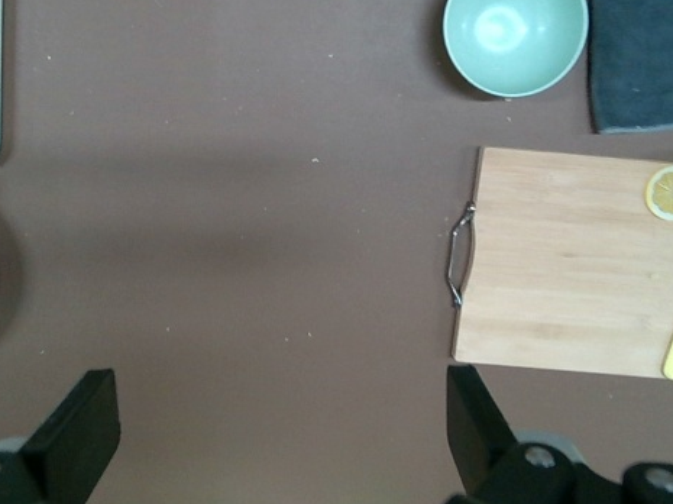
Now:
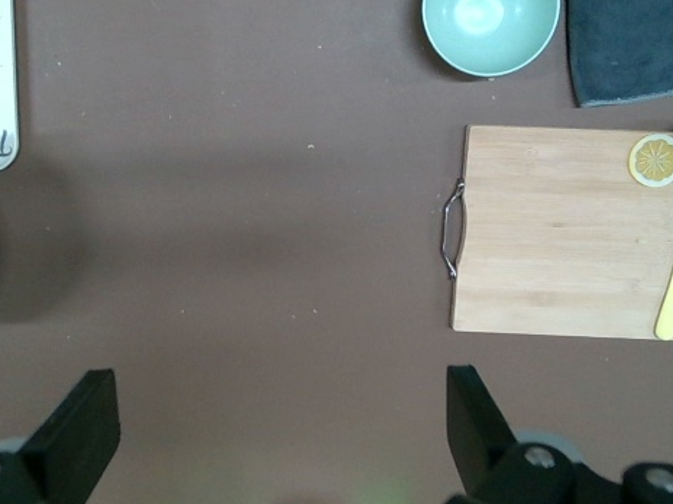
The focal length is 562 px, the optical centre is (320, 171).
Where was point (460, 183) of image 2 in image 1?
[471, 206]
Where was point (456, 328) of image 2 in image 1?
[458, 358]
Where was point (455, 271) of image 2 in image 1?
[459, 298]
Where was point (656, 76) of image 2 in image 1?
out of view
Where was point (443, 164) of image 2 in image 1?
[453, 186]
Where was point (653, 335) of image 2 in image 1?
[660, 373]
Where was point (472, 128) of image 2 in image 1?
[486, 149]
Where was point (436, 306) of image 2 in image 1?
[437, 334]
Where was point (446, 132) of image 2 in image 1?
[458, 152]
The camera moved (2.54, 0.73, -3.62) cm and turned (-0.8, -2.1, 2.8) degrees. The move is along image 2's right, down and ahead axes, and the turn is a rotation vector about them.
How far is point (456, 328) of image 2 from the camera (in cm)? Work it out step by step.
Match in image 1: (458, 358)
Lens distortion: small
Without the rotation = (458, 358) rotated by (0.8, 2.1, -2.8) degrees = (488, 344)
Disparity in x = 488 - 456 = 32 px
Pixels from centre = 488 - 320 = 168 px
Depth = (focal length · move right - pixels from centre · move ahead) / disparity = (562 · 2.54 - 168 · (-3.62)) / 32 = (1427.48 - (-608.16)) / 32 = 2035.64 / 32 = 63.6 cm
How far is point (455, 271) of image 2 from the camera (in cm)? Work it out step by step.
Match in image 1: (459, 298)
Lens distortion: small
Without the rotation = (459, 298) rotated by (0.8, 2.1, -2.8) degrees = (487, 284)
Disparity in x = 487 - 455 = 32 px
Pixels from centre = 487 - 320 = 167 px
Depth = (focal length · move right - pixels from centre · move ahead) / disparity = (562 · 2.54 - 167 · (-3.62)) / 32 = (1427.48 - (-604.54)) / 32 = 2032.02 / 32 = 63.5 cm
